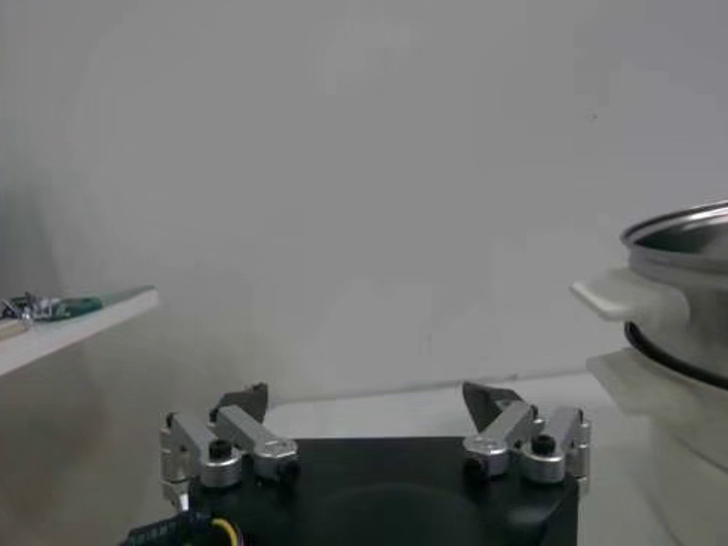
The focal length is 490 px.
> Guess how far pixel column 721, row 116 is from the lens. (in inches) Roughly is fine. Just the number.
23
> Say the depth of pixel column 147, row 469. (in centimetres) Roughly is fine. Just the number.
79
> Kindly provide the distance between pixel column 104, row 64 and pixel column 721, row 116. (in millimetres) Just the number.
807
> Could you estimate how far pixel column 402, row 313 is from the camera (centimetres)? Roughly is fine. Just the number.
68
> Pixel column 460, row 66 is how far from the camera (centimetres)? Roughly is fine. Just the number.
62
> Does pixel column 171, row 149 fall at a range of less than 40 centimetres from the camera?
No.
